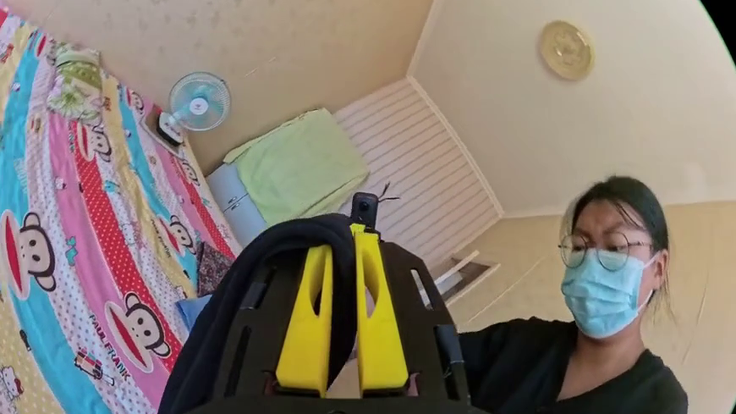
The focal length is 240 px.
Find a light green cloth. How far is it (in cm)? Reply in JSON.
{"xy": [307, 166], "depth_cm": 237.6}
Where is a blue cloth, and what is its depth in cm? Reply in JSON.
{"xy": [189, 310], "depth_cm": 71.3}
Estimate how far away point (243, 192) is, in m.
2.295
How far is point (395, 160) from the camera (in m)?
2.696
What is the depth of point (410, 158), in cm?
270.4
